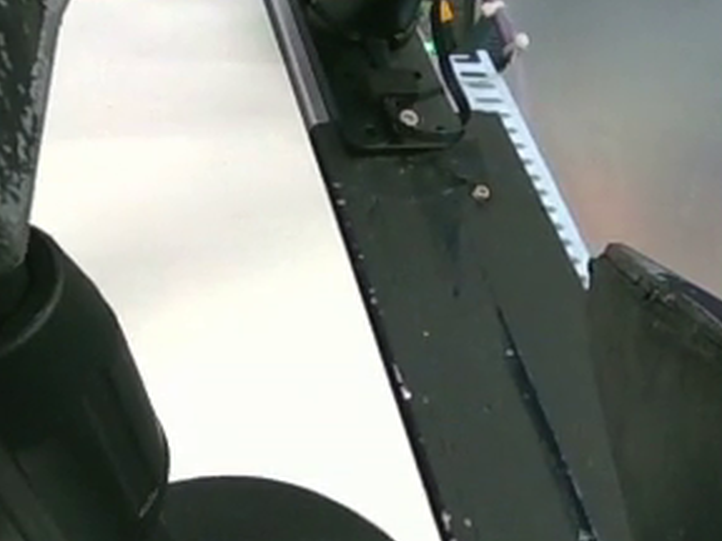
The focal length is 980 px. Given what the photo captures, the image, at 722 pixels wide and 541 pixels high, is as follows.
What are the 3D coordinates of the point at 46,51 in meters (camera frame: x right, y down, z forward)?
(-0.029, -0.020, 0.086)

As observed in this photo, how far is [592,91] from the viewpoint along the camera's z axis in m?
0.593

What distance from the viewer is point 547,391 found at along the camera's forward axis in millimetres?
451

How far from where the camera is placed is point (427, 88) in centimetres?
52.7

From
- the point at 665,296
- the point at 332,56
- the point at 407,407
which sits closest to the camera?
the point at 665,296

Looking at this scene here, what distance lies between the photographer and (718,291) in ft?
1.740

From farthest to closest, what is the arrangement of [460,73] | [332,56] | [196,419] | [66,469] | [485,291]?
[460,73] > [332,56] > [485,291] > [196,419] > [66,469]

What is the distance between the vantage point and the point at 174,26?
50.4 centimetres

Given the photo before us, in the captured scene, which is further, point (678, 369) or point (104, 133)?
point (104, 133)

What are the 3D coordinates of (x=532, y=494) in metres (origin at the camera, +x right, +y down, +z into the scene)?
(0.070, 0.091, 0.423)

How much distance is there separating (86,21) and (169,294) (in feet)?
0.537

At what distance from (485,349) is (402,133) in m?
0.120

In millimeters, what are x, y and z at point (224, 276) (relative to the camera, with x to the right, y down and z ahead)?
(-60, 2, 431)

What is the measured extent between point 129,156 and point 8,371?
37.0 centimetres

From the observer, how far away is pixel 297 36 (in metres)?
0.526

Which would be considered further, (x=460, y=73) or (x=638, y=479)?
(x=460, y=73)

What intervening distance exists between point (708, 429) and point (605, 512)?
0.338m

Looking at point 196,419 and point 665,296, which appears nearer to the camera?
point 665,296

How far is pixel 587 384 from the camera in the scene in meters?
0.462

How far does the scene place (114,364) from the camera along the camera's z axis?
0.101m

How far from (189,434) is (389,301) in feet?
0.375

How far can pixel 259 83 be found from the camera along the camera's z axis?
502 mm

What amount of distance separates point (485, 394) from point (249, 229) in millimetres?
127
